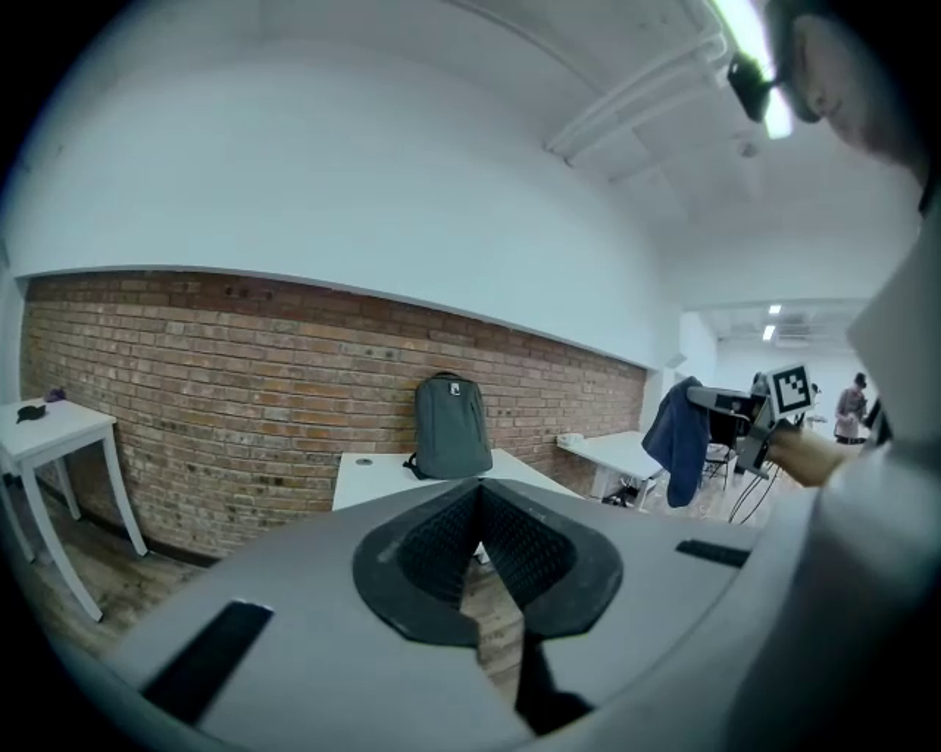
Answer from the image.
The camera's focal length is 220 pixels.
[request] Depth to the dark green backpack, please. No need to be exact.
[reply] Around 86 centimetres.
